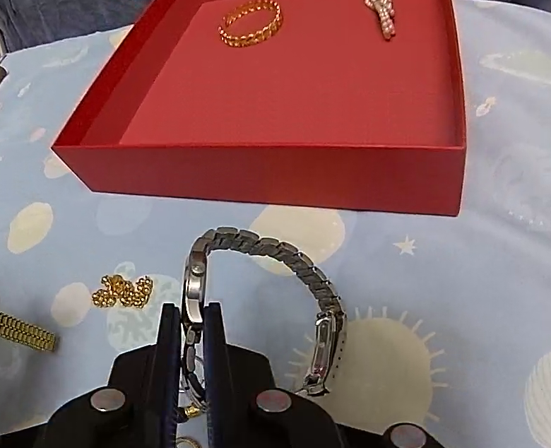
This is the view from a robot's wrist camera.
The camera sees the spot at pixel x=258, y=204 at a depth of 10 in.
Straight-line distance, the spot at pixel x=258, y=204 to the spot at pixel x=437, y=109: 5 in.
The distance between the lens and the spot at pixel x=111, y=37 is 16 in.
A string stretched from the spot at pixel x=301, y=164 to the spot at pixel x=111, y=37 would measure 13 in.
